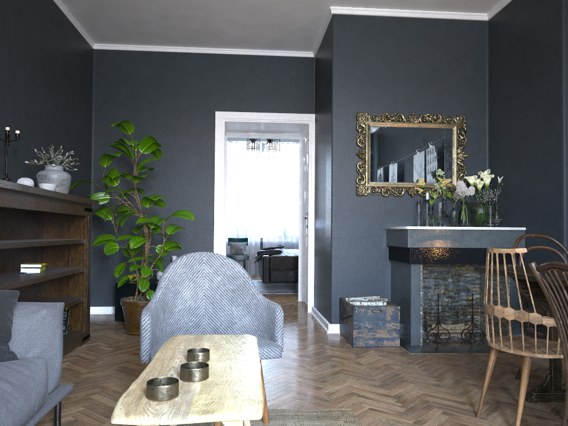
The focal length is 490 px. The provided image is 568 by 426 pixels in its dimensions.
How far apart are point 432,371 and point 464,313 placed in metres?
1.48

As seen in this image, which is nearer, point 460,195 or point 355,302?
point 355,302

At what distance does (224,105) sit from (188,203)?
1.19m

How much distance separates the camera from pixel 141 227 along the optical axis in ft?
15.3

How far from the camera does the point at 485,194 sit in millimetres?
4411

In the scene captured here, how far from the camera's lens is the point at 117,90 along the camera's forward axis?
551 centimetres

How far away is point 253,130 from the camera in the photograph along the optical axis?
6.33m

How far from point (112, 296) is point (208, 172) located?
174 centimetres

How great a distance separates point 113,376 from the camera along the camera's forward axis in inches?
121

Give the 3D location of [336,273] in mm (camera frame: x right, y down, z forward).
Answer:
(481, 480, 4515)

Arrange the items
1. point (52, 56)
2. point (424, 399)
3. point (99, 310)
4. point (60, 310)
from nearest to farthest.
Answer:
1. point (60, 310)
2. point (424, 399)
3. point (52, 56)
4. point (99, 310)

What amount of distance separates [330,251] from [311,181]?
4.33 ft

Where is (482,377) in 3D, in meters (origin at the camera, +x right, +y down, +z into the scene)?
(1.27, 1.00, 3.13)

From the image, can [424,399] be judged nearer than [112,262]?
Yes

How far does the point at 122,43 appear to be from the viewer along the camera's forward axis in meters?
5.47

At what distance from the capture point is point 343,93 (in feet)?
15.0

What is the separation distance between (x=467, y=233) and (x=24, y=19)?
3.86 m

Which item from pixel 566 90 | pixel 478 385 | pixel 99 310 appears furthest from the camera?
pixel 99 310

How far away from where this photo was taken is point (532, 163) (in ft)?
13.0

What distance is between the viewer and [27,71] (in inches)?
151

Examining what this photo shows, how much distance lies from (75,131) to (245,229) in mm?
5405

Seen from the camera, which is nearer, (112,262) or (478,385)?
(478,385)

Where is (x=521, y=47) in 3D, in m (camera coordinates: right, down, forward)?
(1.99, -1.45, 4.12)
